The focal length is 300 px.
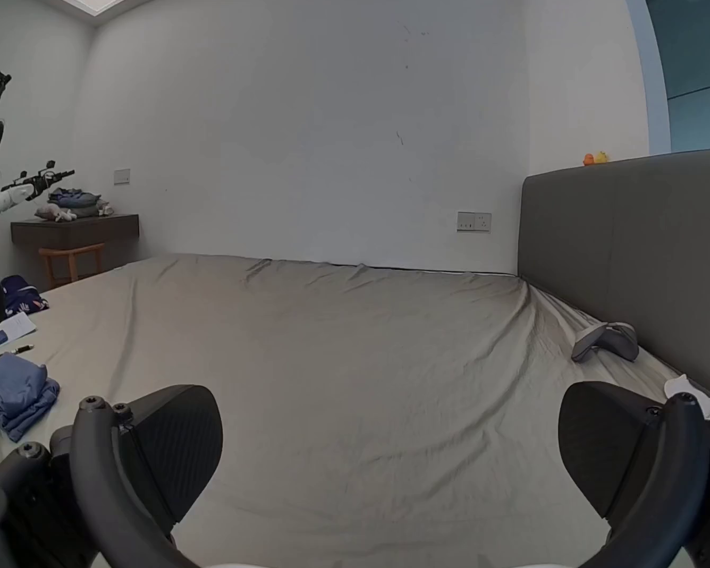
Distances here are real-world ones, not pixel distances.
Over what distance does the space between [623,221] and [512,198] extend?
0.789m

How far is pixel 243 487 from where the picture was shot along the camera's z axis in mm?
310

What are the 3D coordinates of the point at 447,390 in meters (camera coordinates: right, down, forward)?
(0.162, 0.198, 0.515)

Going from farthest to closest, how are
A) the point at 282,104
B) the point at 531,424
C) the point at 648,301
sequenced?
the point at 282,104 → the point at 648,301 → the point at 531,424

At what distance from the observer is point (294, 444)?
0.395 m

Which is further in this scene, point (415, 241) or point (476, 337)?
point (415, 241)

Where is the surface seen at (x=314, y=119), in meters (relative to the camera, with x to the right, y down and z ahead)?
(-0.219, -0.798, 1.332)

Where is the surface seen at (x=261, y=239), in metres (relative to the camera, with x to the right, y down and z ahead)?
(-0.490, -0.220, 1.524)

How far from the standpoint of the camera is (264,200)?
4.815ft

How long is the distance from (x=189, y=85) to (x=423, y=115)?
4.462 feet

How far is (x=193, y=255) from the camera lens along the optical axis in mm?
1538

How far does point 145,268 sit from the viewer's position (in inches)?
48.56

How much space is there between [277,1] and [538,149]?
1650 millimetres

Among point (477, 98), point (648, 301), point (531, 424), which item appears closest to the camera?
point (531, 424)

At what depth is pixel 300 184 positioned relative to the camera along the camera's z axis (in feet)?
4.679

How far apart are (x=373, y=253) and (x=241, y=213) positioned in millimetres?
725

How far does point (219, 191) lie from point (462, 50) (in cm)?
148.5

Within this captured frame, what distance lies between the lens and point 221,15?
119.7cm

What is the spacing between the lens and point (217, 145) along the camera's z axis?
141.6cm

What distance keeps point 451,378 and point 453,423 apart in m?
0.135

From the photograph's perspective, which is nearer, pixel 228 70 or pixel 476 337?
pixel 476 337

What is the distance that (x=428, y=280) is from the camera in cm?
124.9
